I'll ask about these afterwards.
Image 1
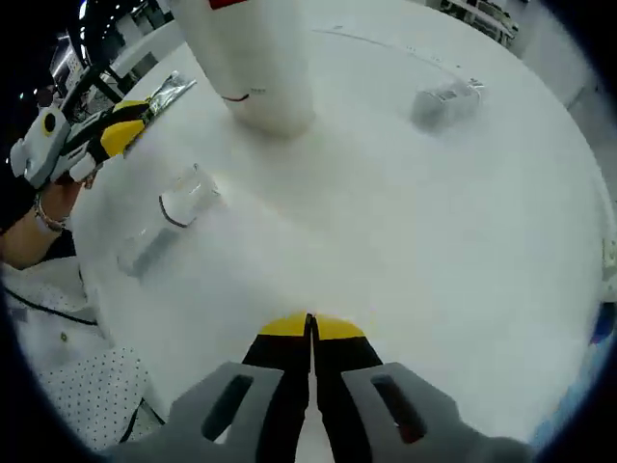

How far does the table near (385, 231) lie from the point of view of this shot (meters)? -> Roughly 0.136m.
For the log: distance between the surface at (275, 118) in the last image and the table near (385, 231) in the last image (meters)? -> Roughly 0.114m.
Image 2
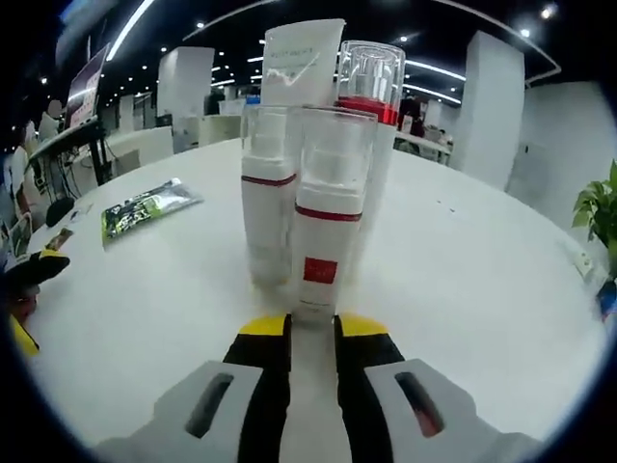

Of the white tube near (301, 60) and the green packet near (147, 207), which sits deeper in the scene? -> The green packet.
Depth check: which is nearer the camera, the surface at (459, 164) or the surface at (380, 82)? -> The surface at (380, 82).
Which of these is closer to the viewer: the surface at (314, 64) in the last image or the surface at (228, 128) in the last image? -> The surface at (314, 64) in the last image.
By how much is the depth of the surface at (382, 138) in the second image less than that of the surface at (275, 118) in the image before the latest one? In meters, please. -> 0.032m.
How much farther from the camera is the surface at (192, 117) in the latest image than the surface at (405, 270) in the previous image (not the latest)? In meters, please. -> 3.368m.
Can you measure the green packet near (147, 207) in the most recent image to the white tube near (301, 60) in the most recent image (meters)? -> Roughly 0.277m.
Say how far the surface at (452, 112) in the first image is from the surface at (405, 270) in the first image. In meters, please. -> Roughly 0.154m.
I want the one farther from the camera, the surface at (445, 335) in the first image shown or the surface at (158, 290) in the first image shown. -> The surface at (158, 290) in the first image shown.
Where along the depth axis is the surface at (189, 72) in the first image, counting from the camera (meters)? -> Roughly 0.230m.
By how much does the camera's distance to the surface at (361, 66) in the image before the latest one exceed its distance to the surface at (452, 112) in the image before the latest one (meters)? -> Roughly 0.047m.
